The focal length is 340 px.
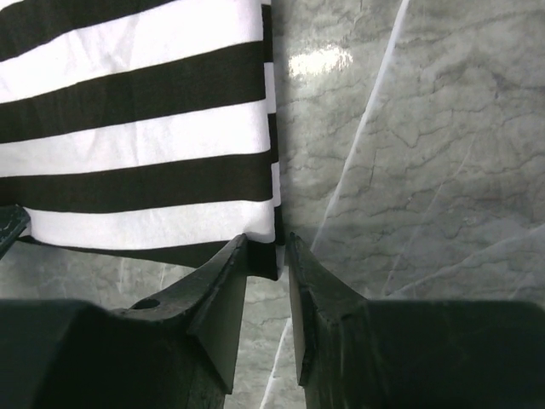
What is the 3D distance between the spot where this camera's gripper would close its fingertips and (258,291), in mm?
32

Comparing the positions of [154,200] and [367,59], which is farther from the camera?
[154,200]

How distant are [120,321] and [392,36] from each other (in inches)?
4.57

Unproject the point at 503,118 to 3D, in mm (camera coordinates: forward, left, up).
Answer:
(108, -73, 27)

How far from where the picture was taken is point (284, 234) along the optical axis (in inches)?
5.94

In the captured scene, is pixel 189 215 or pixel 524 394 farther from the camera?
pixel 189 215

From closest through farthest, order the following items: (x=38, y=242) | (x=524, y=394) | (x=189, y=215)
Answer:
(x=524, y=394) → (x=189, y=215) → (x=38, y=242)

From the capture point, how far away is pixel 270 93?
13.0 cm

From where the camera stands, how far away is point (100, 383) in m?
0.038

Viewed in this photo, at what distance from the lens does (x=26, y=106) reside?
0.169 m

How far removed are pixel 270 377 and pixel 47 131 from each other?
17.6 centimetres

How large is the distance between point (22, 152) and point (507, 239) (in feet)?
0.767

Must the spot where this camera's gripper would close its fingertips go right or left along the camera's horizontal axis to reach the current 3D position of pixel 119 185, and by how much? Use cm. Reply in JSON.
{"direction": "left", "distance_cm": 7.4}

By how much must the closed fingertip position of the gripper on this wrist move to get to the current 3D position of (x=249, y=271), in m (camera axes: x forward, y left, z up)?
(0.005, 0.008, -0.013)

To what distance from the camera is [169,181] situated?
15.3 cm

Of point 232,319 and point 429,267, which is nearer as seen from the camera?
point 232,319

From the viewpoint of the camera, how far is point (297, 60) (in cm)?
12.6

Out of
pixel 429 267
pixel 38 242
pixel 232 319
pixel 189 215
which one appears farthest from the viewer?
pixel 38 242

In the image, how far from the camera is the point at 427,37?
0.108m

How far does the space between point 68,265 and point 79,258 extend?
0.014 meters

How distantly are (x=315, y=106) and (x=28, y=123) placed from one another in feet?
0.496

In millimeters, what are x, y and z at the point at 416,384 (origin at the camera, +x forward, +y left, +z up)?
(29, -12, -16)

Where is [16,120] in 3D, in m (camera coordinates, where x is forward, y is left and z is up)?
(0.174, 0.138, 0.043)

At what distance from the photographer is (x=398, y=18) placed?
110 mm

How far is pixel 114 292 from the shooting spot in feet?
0.690

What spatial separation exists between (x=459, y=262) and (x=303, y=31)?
4.12 inches

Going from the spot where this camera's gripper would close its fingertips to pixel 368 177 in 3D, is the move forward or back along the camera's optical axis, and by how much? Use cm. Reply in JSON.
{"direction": "back", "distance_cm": 2.0}
